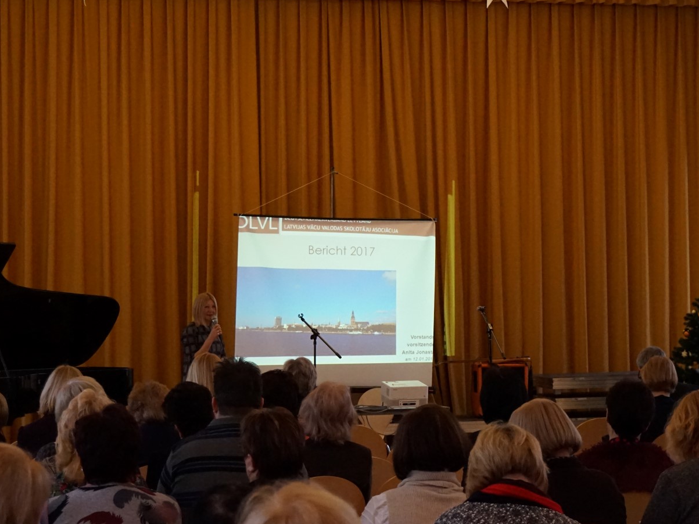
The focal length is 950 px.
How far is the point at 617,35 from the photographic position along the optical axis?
9742 millimetres

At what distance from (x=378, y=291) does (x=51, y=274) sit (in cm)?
296

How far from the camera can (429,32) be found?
9390 millimetres

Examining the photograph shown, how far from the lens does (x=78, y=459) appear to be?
323cm

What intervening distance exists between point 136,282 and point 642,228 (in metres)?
5.06

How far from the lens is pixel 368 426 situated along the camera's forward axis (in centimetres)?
649

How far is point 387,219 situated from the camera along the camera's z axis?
8.58 metres

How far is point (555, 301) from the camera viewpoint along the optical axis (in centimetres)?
952

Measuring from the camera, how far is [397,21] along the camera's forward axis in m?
9.30

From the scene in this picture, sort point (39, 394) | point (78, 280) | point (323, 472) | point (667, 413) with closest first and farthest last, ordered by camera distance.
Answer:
point (323, 472), point (667, 413), point (39, 394), point (78, 280)

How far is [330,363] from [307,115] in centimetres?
247

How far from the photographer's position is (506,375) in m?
4.22

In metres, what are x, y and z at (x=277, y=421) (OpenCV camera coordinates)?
(-0.21, 0.47, 2.80)

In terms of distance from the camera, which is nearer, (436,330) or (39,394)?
(39,394)

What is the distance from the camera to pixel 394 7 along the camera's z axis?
9.30 metres

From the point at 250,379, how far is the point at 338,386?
37 centimetres

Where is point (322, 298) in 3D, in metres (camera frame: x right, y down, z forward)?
(-0.24, 0.32, 8.39)

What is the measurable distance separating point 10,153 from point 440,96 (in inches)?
163

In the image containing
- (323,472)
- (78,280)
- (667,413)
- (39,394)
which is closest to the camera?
(323,472)

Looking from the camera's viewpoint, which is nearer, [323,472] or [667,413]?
[323,472]

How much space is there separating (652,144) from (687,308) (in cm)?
172

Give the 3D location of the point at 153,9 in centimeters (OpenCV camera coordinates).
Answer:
(-186, -240, 891)
